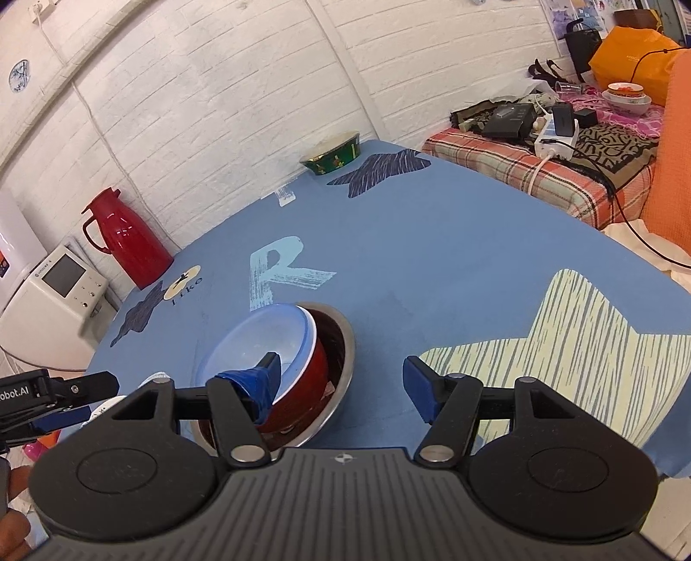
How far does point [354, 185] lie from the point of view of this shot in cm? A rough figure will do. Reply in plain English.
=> Approximately 57 cm.
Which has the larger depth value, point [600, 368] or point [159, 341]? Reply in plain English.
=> My answer is point [159, 341].
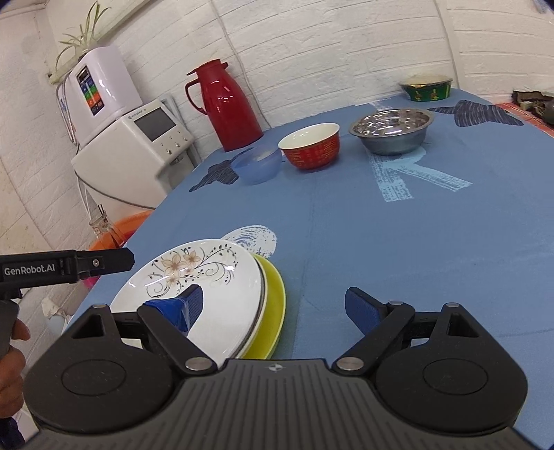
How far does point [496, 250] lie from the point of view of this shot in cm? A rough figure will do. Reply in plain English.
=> Approximately 17 cm.
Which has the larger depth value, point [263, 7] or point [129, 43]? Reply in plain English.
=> My answer is point [129, 43].
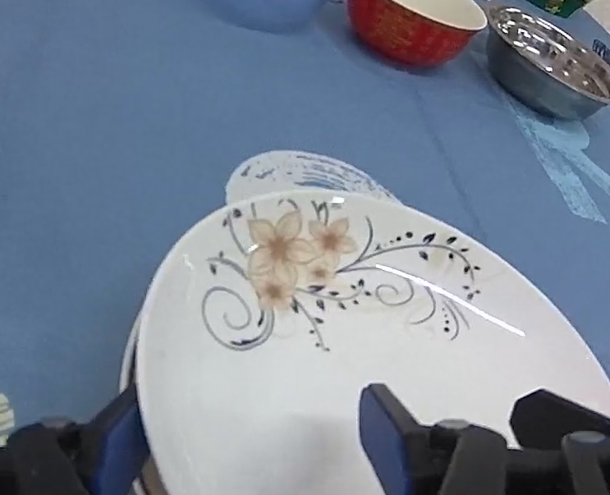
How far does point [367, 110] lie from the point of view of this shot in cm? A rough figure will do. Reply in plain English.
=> Approximately 38 cm.
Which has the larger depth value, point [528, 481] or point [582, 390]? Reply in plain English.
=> My answer is point [582, 390].
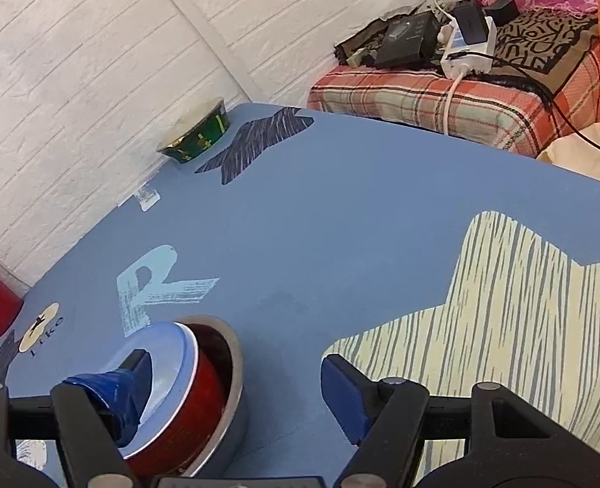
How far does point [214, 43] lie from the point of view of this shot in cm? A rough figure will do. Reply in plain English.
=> Approximately 85 cm.
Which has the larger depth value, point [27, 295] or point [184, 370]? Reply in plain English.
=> My answer is point [27, 295].
